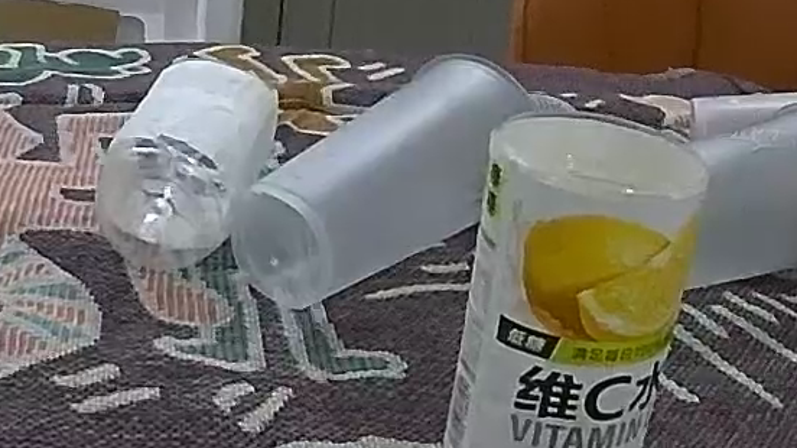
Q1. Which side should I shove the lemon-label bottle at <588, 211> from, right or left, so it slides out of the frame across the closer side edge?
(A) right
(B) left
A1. B

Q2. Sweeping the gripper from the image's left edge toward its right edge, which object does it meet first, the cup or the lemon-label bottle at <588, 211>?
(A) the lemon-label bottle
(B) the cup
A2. B

